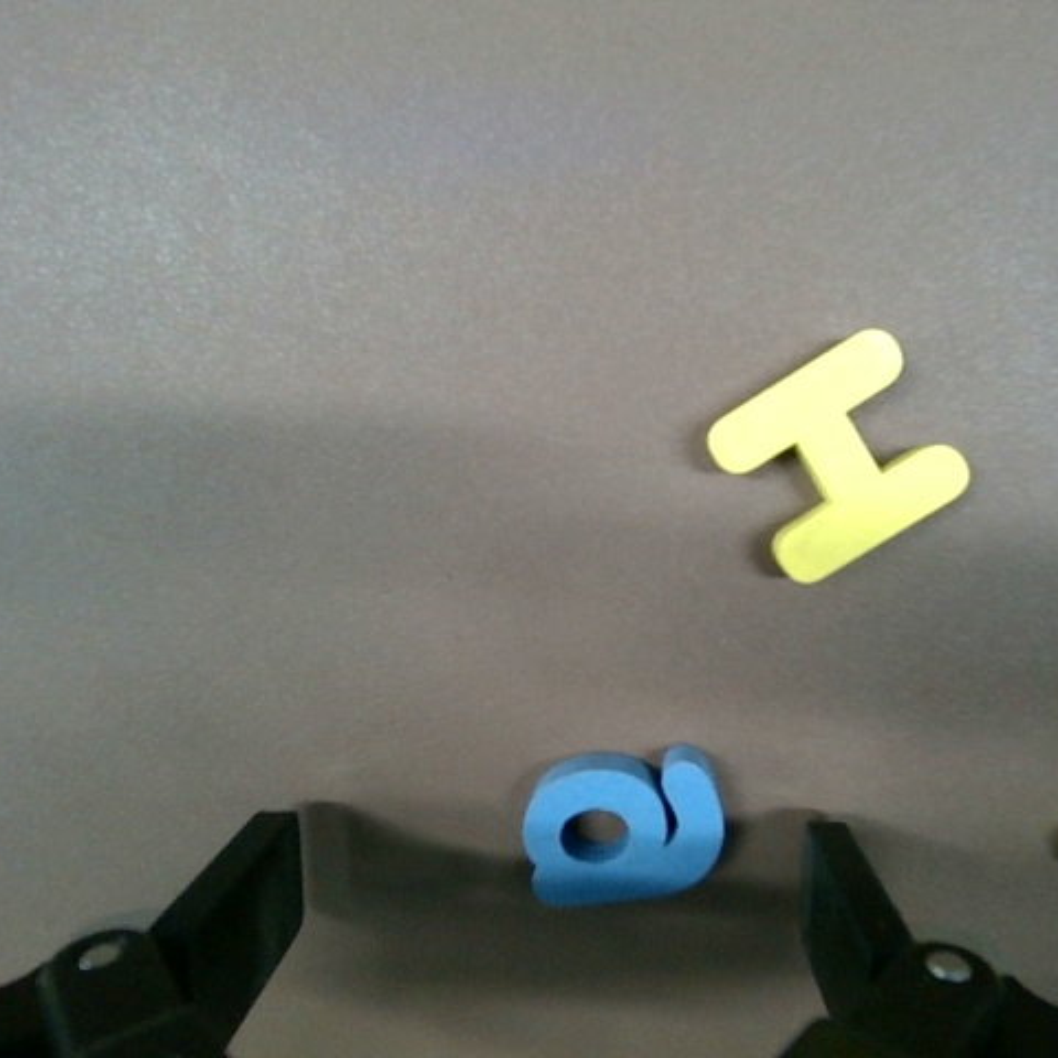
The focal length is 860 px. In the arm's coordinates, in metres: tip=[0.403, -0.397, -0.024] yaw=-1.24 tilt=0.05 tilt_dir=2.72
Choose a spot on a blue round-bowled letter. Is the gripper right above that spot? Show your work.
Blue round-bowled letter: at (622, 829)
Spot straight below the gripper: (552, 861)
Offset right in the picture ~ 0.014 m
Offset up in the picture ~ 0.013 m
Picture right, in the arm's axes = (cos(yaw), sin(yaw)) = (cos(-1.24), sin(-1.24)) = (0.325, -0.946)
Picture up, in the arm's axes = (-sin(yaw), cos(yaw)) = (0.946, 0.325)
Move = offset right * picture right + offset up * picture up = 0.014 * (0.325, -0.946) + 0.013 * (0.946, 0.325) = (0.017, -0.009) m
New position = tip + move = (0.403, -0.397) + (0.017, -0.009) = (0.420, -0.406) m
Distance to move = sqrt(0.017**2 + (-0.009)**2) = 0.019 m
Lined up (within 0.02 m)? 0.019 < 0.02, so yes
